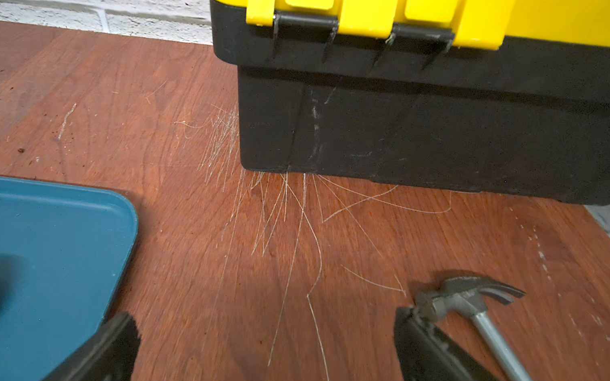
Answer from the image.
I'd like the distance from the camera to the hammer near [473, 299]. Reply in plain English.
I'd say 18.0 cm.
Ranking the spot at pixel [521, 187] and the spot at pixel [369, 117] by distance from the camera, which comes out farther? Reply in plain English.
The spot at pixel [521, 187] is the farther one.
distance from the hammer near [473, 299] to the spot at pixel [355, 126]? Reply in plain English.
It's about 12.2 cm.
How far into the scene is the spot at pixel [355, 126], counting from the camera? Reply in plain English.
The spot at pixel [355, 126] sits about 19.3 cm away.
